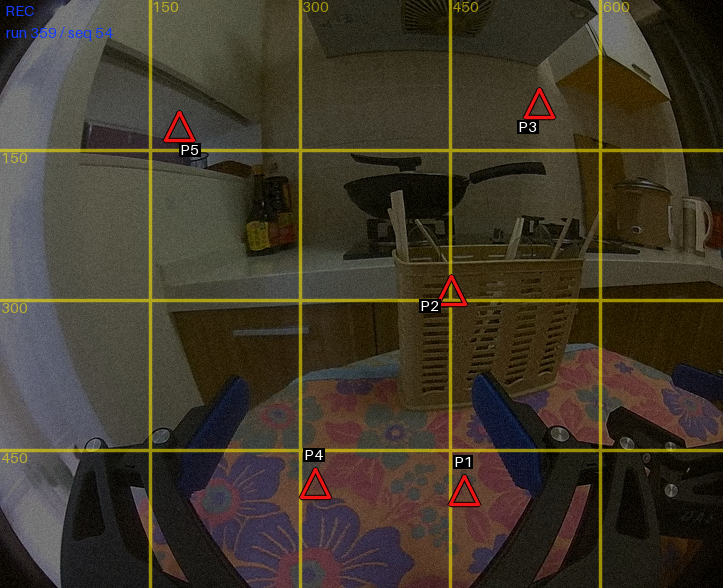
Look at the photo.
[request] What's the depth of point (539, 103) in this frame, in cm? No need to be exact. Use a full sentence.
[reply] The picture puts point (539, 103) at a depth of 74 centimeters.
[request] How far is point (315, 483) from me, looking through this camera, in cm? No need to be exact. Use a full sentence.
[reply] The estimated depth of point (315, 483) from the camera is 18 centimeters.
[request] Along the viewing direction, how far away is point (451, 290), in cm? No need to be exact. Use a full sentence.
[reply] The estimated depth of point (451, 290) from the camera is 21 centimeters.
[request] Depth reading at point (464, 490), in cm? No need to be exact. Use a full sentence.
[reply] Relative to the camera, point (464, 490) sits at a depth of 16 centimeters.
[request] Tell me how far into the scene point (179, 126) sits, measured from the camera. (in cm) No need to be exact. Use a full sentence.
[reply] The estimated depth of point (179, 126) from the camera is 66 centimeters.
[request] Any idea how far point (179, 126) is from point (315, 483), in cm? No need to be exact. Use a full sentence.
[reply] The actual distance between point (179, 126) and point (315, 483) is close to 106 centimeters.
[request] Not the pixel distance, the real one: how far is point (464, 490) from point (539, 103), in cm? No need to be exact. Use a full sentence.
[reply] The straight-line distance between point (464, 490) and point (539, 103) is 128 centimeters.
